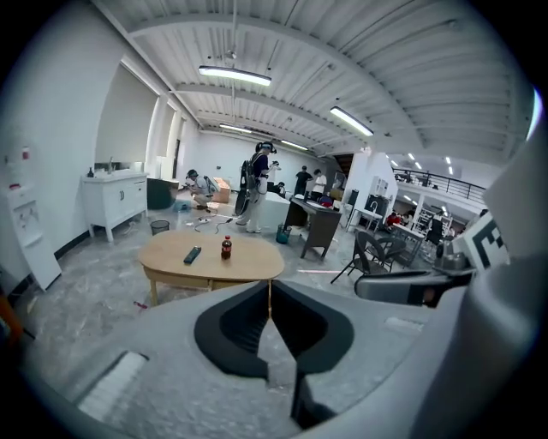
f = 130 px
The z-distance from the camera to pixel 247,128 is 14 feet.
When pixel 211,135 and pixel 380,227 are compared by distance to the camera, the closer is pixel 380,227.
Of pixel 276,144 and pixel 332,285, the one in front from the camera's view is pixel 332,285.
